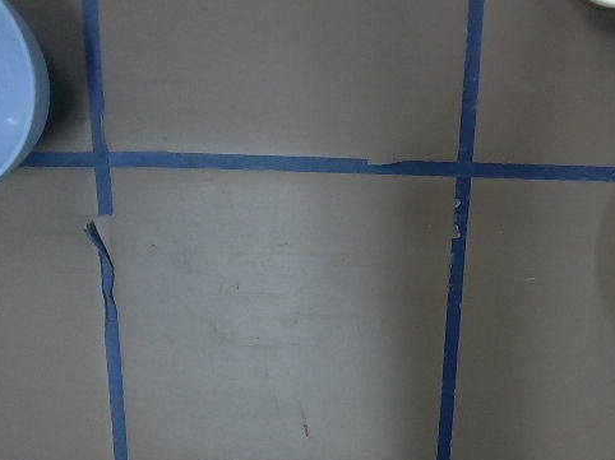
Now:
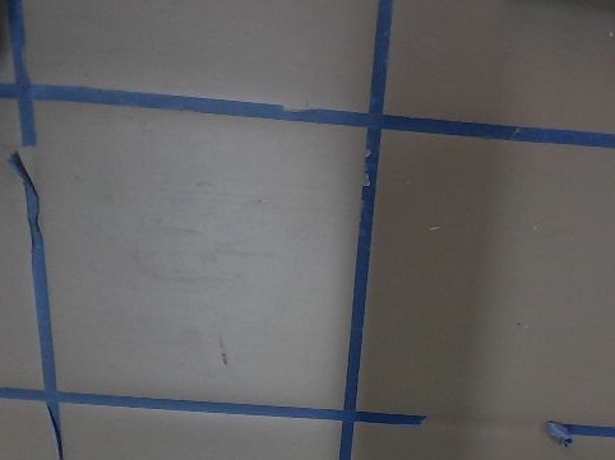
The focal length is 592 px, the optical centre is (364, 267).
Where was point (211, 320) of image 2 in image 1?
[292, 388]
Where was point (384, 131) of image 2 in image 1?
[474, 180]
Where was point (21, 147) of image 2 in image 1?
[97, 216]
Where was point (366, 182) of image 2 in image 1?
[456, 234]
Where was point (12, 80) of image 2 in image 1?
[89, 149]
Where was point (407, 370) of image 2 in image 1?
[505, 434]
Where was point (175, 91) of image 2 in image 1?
[255, 150]
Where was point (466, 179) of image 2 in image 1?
[563, 225]
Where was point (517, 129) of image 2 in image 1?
out of view
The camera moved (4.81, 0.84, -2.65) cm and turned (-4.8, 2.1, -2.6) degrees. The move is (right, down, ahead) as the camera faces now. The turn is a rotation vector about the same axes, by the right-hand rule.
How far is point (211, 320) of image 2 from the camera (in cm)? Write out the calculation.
Match in image 1: (292, 388)
Lens distortion: small
Corrected for the turn = (292, 388) rotated by (4.8, -2.1, 2.6) degrees = (267, 334)
Disparity in x = 267 - 211 = 56 px
Pixels from centre = 267 - 364 = -97 px
Depth = (focal length × move right - pixels from centre × move ahead) / disparity = (592 × 4.81 - (-97) × (-2.65)) / 56 = (2847.52 - 257.05) / 56 = 2590.47 / 56 = 46.3 cm
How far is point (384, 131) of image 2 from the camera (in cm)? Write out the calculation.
Match in image 1: (474, 180)
Lens distortion: small
Corrected for the turn = (474, 180) rotated by (4.8, -2.1, 2.6) degrees = (458, 134)
Disparity in x = 458 - 384 = 74 px
Pixels from centre = 458 - 364 = 94 px
Depth = (focal length × move right - pixels from centre × move ahead) / disparity = (592 × 4.81 - 94 × (-2.65)) / 74 = (2847.52 - (-249.1)) / 74 = 3096.62 / 74 = 41.8 cm
